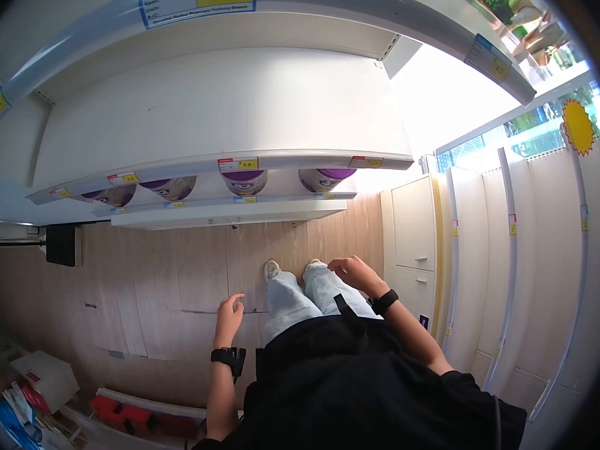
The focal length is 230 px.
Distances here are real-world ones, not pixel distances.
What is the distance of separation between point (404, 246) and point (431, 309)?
387mm

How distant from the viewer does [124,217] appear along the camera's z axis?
2.222 ft

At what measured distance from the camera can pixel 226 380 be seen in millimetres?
351

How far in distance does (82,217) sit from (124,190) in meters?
0.232

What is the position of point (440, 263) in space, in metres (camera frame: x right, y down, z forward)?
(0.672, 0.176, 0.935)

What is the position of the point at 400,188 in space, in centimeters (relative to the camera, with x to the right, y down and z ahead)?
(58.2, -21.0, 122.4)

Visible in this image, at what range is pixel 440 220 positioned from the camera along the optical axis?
94.7 centimetres

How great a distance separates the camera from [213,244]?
48.61 inches

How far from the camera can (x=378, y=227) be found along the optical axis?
148.2 centimetres

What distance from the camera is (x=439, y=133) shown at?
163.8 cm

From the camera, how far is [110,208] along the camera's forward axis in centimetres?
57.3

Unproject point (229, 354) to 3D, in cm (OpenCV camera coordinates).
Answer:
(-14.1, 26.6, 40.3)

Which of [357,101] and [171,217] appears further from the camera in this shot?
[171,217]

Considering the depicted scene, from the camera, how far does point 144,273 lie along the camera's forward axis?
1.150m

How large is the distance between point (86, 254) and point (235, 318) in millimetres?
1435

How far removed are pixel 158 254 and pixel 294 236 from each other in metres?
0.821

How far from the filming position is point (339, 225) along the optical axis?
4.635 ft

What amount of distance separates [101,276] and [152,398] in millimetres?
1010

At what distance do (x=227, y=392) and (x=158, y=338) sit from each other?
3.726 ft
